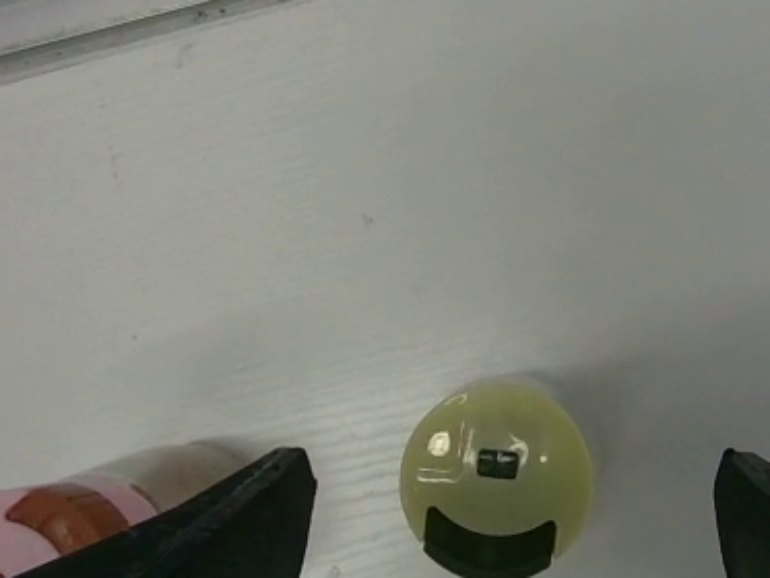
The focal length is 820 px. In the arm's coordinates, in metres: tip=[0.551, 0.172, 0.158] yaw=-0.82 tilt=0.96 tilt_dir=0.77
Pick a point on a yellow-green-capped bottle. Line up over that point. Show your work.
Yellow-green-capped bottle: at (496, 463)
Going straight down, the gripper lands at: (518, 459)
Offset right in the image: about -0.006 m
Offset up in the image: about -0.002 m
Image right, in the arm's axes = (cos(yaw), sin(yaw)) = (cos(-0.82), sin(-0.82)) = (0.682, -0.731)
Image up, in the arm's axes = (-sin(yaw), cos(yaw)) = (0.731, 0.682)
Move = offset right * image right + offset up * image up = -0.006 * (0.682, -0.731) + (-0.002) * (0.731, 0.682) = (-0.006, 0.003) m
New position = tip + move = (0.551, 0.172) + (-0.006, 0.003) = (0.545, 0.175) m
Distance to move = sqrt((-0.006)^2 + 0.003^2) = 0.007 m
Already lined up (within 0.02 m)? 0.007 < 0.02, so yes
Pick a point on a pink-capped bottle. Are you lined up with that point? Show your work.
Pink-capped bottle: at (3, 531)
Going straight down, the gripper lands at: (518, 459)
Offset right in the image: about -0.126 m
Offset up in the image: about -0.018 m
Image right, in the arm's axes = (cos(yaw), sin(yaw)) = (cos(-0.82), sin(-0.82)) = (0.682, -0.731)
Image up, in the arm's axes = (-sin(yaw), cos(yaw)) = (0.731, 0.682)
Move = offset right * image right + offset up * image up = -0.126 * (0.682, -0.731) + (-0.018) * (0.731, 0.682) = (-0.099, 0.080) m
New position = tip + move = (0.551, 0.172) + (-0.099, 0.080) = (0.452, 0.252) m
Distance to move = sqrt((-0.099)^2 + 0.080^2) = 0.127 m
Lined up (within 0.02 m)? 0.127 >= 0.02, so no
